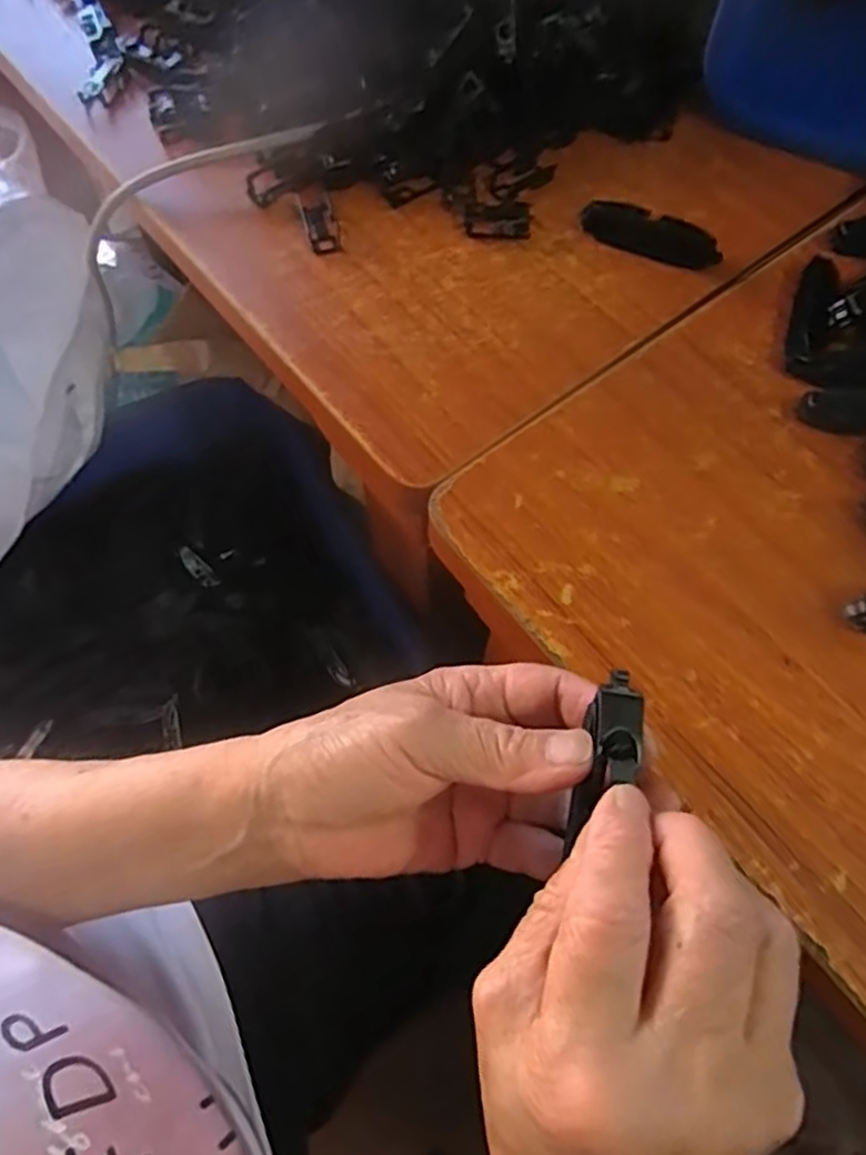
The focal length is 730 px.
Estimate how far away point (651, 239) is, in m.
0.41
